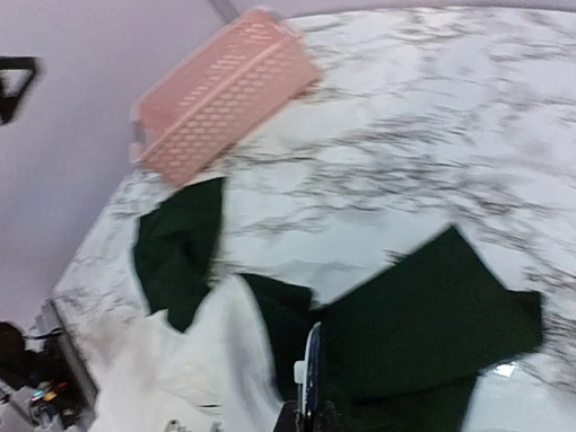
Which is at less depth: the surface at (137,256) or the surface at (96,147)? the surface at (137,256)
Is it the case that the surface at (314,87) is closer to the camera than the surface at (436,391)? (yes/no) no
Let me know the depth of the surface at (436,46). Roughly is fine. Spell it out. forty-four centimetres
